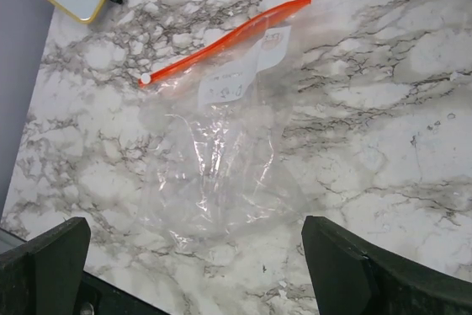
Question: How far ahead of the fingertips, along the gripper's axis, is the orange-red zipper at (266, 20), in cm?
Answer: 33.1 cm

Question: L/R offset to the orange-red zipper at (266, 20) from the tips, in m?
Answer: 0.073 m right

